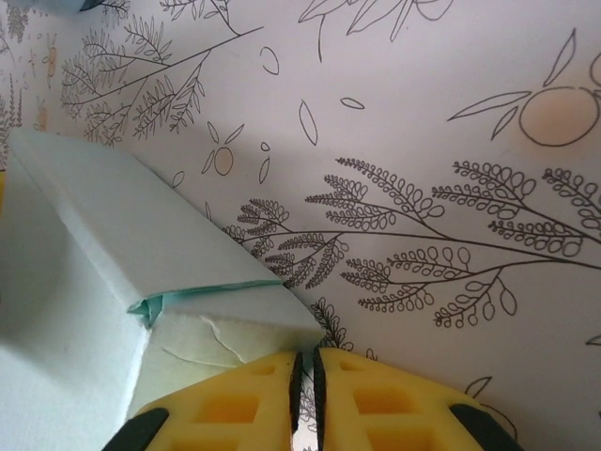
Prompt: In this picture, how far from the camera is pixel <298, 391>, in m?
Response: 0.089 m

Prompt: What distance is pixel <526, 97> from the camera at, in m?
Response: 0.067 m

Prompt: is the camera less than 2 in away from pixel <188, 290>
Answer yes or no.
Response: no

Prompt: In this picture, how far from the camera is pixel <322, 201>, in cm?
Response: 9.6 cm

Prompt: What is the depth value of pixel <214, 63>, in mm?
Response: 122 mm

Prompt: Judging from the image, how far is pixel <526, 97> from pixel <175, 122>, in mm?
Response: 113 mm

